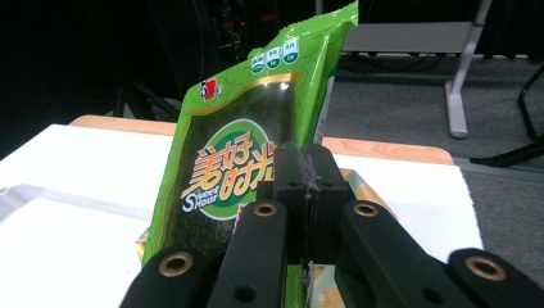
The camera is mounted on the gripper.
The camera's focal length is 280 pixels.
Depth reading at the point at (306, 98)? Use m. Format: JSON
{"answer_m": 0.113}
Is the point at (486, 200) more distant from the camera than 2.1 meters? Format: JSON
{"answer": false}
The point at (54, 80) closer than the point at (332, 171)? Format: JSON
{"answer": false}
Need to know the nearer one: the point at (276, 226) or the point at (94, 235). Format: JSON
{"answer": "point at (276, 226)"}
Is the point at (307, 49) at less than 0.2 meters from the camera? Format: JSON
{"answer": true}
